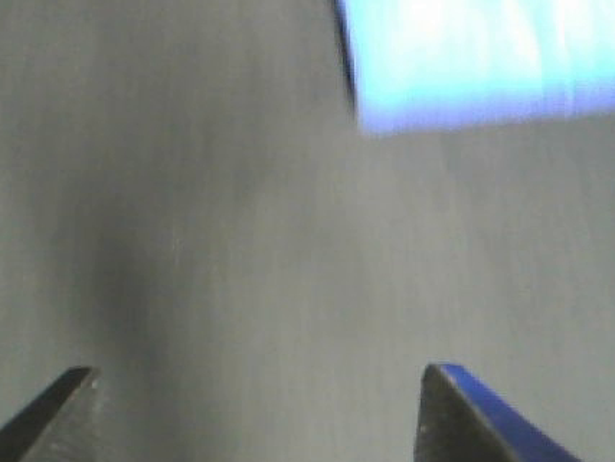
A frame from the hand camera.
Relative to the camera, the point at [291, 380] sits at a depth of 37.5 centimetres.
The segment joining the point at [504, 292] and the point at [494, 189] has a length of 5.8 centimetres.
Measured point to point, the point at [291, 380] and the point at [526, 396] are 13.5 centimetres apart.
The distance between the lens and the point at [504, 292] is 40.6 centimetres.
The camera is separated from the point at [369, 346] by 38.6 centimetres.
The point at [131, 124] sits 35.7 centimetres from the camera.
